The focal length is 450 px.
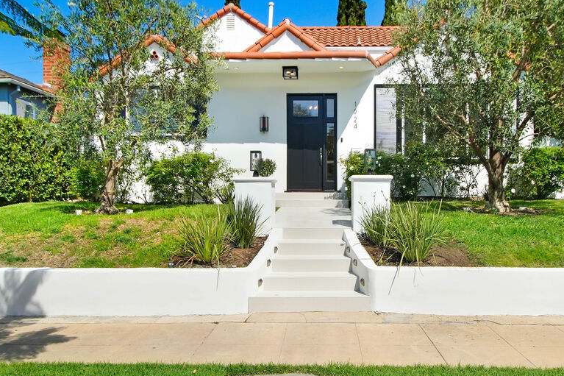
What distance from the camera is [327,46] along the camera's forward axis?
1306 centimetres

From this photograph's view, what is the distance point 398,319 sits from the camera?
621cm

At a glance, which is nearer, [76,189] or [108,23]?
[108,23]

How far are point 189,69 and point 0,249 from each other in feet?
15.9

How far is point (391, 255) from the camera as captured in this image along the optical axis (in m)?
7.17

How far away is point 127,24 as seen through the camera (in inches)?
354

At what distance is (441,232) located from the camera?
747 centimetres

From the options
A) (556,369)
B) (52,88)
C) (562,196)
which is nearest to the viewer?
(556,369)

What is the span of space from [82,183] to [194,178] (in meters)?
2.97

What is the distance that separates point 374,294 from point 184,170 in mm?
6256

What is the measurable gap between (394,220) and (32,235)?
6373 mm

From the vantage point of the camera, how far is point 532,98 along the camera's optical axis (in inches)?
308

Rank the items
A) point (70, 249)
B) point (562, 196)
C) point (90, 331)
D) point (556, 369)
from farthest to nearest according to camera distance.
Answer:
point (562, 196)
point (70, 249)
point (90, 331)
point (556, 369)

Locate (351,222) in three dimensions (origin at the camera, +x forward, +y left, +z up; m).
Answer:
(9.18, -1.42, -0.71)

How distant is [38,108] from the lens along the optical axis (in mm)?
9359

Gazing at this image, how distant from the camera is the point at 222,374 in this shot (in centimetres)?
440

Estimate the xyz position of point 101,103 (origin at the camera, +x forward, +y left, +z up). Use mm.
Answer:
(9169, 3497, 1628)

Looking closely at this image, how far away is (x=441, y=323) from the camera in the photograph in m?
6.05

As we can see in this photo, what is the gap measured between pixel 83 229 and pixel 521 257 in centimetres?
762

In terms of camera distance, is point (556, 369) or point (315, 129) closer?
point (556, 369)

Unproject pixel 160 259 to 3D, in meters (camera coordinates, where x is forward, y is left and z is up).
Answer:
(7.47, 1.96, -1.17)

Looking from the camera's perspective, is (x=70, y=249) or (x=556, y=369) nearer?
(x=556, y=369)

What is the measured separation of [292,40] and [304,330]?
29.7 ft
